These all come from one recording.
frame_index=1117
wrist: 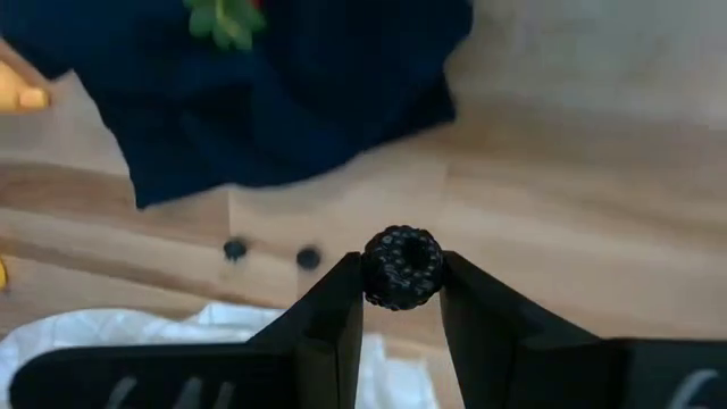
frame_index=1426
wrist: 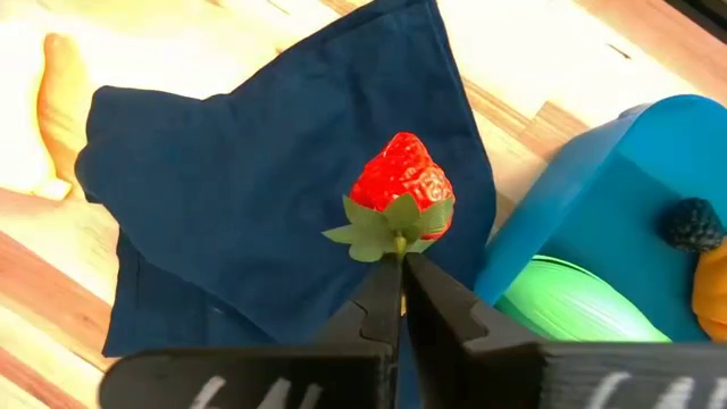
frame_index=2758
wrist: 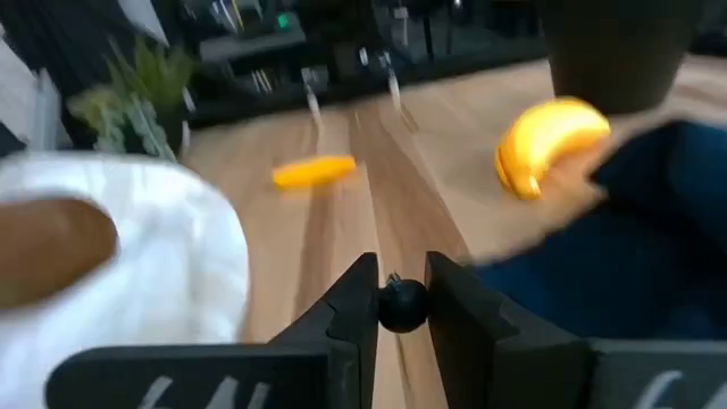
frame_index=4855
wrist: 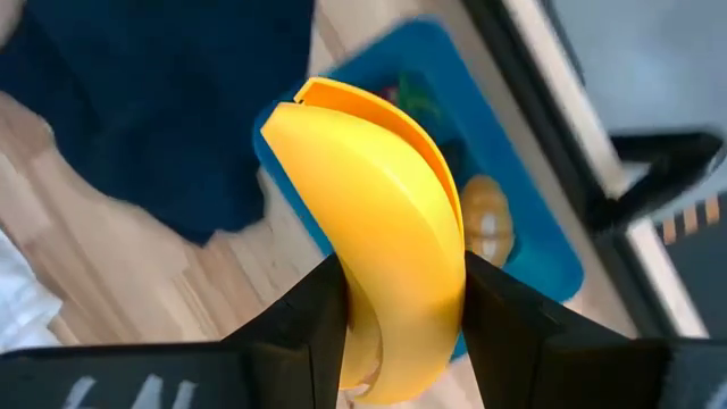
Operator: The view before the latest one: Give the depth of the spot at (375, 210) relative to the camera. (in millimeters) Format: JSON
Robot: {"estimate_mm": 233}
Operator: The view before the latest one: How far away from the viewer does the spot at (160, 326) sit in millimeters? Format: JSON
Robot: {"estimate_mm": 127}
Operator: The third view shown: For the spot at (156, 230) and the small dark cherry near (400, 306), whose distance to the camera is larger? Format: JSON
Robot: {"estimate": "spot at (156, 230)"}
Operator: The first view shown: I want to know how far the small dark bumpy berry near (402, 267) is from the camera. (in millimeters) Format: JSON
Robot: {"estimate_mm": 94}
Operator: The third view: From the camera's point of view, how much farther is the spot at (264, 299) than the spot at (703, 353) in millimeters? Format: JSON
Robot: {"estimate_mm": 144}
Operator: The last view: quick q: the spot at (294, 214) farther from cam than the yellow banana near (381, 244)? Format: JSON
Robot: {"estimate": true}
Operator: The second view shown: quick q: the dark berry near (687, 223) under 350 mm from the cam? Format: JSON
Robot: {"estimate": true}
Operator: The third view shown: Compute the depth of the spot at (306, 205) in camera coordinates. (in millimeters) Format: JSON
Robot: {"estimate_mm": 258}
